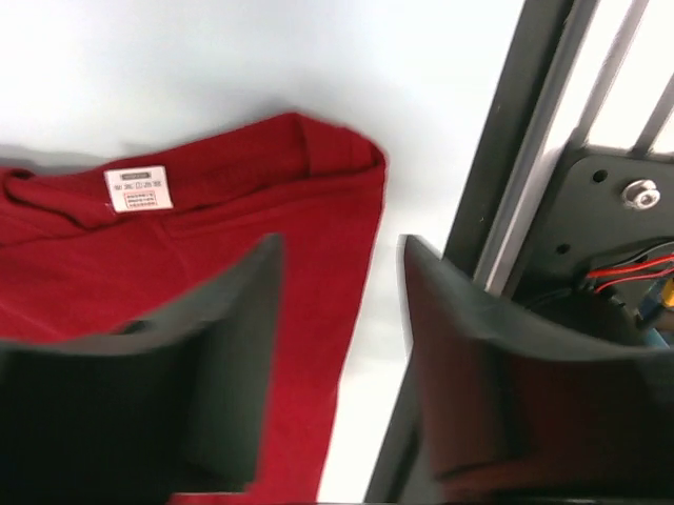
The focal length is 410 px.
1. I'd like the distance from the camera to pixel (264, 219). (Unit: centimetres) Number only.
23
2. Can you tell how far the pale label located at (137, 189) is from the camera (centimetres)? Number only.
22
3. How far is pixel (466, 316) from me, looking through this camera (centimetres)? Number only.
8
